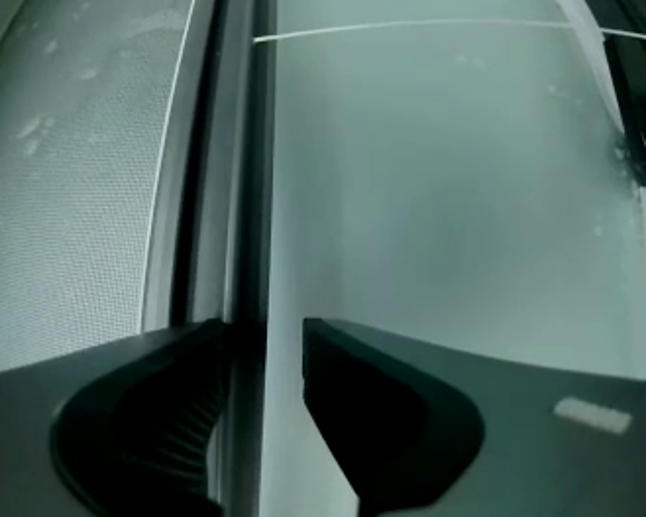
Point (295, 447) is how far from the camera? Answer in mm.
212 millimetres.
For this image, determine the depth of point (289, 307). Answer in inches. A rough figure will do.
8 inches.
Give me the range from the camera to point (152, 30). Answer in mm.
210 millimetres.
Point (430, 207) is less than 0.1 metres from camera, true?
No.
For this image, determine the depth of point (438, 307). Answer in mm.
228 millimetres.
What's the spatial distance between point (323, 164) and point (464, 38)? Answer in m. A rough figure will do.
0.21 metres.
